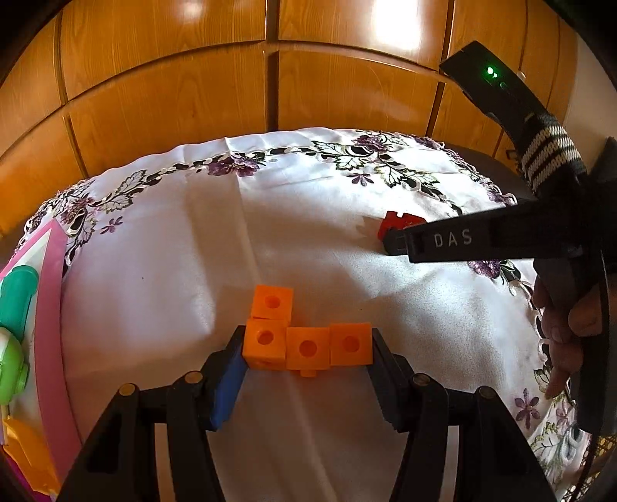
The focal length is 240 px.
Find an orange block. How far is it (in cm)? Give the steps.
Position in the image: (350, 340)
Edge pixels: (330, 345), (372, 343)
Span in the image = sqrt((372 - 330)**2 + (345 - 343)**2) = 42 px
Actual span ~ 1.9 cm
Depth = focal length * actual span / span in the image = 240 * 1.9 / 42 = 10.9 cm
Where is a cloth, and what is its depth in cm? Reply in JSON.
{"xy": [174, 236], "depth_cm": 16.7}
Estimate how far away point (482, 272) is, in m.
0.165
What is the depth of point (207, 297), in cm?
13.5
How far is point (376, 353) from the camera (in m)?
0.095
